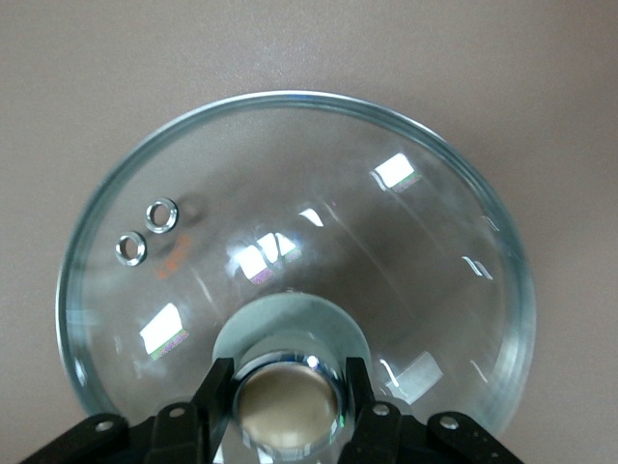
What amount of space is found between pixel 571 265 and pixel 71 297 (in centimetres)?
25.7

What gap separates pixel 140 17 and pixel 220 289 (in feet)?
0.412

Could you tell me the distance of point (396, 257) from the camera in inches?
6.95

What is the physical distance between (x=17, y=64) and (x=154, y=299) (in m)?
0.121

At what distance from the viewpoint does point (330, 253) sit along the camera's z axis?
0.174 meters

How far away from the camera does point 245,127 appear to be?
0.166 meters

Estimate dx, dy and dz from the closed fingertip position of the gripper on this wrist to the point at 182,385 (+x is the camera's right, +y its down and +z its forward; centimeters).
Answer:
(-5.8, 1.5, 3.0)

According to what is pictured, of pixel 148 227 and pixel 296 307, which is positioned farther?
pixel 148 227

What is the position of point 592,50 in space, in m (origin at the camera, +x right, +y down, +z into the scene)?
(0.127, -0.084, 0.168)

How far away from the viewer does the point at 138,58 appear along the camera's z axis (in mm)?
165

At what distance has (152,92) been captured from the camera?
168mm

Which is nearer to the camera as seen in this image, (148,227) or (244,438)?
(244,438)

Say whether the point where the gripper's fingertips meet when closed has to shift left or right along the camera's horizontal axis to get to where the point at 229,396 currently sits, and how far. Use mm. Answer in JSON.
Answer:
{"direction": "left", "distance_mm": 22}

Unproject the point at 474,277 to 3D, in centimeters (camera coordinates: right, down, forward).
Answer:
(7.9, 2.0, 18.2)

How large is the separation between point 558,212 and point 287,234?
0.446 ft

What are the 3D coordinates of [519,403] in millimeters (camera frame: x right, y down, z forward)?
(119, 96, 212)

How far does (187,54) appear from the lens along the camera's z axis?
0.165 m

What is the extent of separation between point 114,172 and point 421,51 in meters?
0.151

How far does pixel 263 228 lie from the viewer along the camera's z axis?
0.172 metres

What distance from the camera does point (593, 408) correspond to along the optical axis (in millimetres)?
214

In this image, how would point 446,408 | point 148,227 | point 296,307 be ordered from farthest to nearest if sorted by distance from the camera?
point 446,408
point 148,227
point 296,307

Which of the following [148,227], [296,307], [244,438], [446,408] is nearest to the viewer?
[244,438]

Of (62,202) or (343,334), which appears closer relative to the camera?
(343,334)

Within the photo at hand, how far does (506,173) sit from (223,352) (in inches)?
6.12

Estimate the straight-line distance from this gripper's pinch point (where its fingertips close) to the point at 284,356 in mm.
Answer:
34

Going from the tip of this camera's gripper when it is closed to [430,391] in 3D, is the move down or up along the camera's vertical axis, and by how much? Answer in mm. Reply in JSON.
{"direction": "down", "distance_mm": 19}

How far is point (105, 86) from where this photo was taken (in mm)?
167
